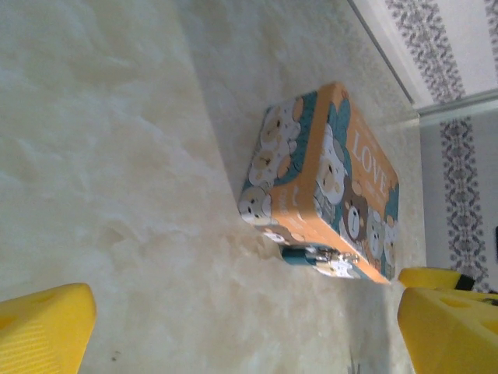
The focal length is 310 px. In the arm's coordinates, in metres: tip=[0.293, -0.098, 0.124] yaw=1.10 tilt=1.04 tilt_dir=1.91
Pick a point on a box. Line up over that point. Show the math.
Box: pixel (327, 179)
Spot straight below the gripper: (90, 280)
Offset right in the picture ≈ 0.127 m
Offset up in the picture ≈ 0.068 m
Picture right, in the arm's axes = (cos(yaw), sin(yaw)) = (cos(1.10), sin(1.10)) = (0.454, 0.891)
Picture up, in the arm's axes = (-sin(yaw), cos(yaw)) = (-0.891, 0.454)
Move = offset right × picture right + offset up × picture up = 0.127 × (0.454, 0.891) + 0.068 × (-0.891, 0.454) = (-0.003, 0.144) m
Goal = tip + move = (0.293, -0.098) + (-0.003, 0.144) = (0.290, 0.046) m
Distance to move = √((-0.003)² + 0.144²) = 0.144 m
Lined up before the move (within 0.02 m)? 0.144 ≥ 0.02, so no
